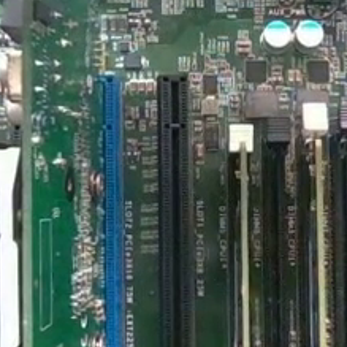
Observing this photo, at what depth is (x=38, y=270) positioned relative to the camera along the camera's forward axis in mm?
122

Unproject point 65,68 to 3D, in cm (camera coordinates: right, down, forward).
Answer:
(-2.3, -2.2, 14.0)

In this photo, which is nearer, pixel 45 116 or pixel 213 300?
pixel 45 116

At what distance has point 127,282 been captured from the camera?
0.615 ft

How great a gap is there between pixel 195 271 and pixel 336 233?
0.043 meters

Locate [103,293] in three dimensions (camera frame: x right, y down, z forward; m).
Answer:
(-0.018, 0.032, 0.175)

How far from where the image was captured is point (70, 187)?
0.471 ft

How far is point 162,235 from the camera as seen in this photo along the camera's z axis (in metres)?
0.183

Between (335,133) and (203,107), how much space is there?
40 millimetres

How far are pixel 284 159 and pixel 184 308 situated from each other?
0.168 feet

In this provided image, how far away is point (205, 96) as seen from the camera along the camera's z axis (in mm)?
188

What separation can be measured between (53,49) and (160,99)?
0.054 m

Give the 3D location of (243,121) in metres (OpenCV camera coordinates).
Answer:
(0.021, -0.016, 0.186)

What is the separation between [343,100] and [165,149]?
5.5cm

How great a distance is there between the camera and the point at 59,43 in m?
0.136

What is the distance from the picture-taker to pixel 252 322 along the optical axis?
181 mm

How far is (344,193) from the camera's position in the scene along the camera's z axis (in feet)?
0.587

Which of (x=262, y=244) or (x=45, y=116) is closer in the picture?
(x=45, y=116)

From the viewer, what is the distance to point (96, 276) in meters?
0.166

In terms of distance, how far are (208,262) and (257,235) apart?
16 millimetres
